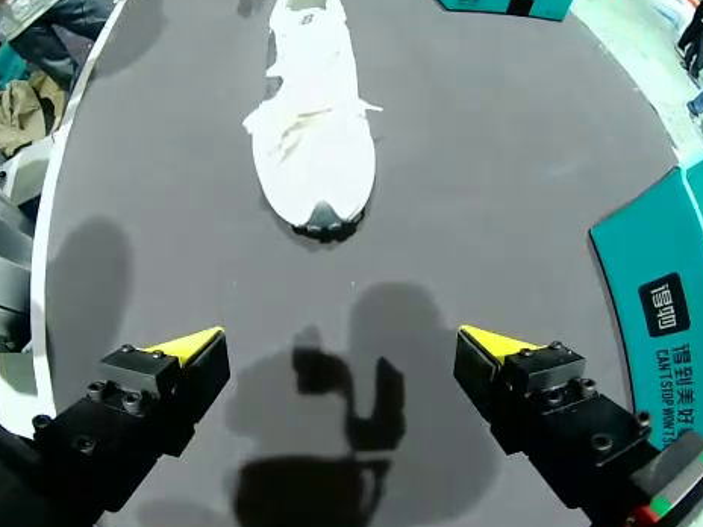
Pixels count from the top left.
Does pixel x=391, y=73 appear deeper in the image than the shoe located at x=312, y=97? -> yep
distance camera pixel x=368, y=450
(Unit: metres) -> 0.227 m
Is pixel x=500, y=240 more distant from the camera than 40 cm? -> nope
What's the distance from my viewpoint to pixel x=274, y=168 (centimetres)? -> 22.8 cm
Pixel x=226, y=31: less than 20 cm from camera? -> nope
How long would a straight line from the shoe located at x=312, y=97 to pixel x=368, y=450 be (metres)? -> 0.280 m
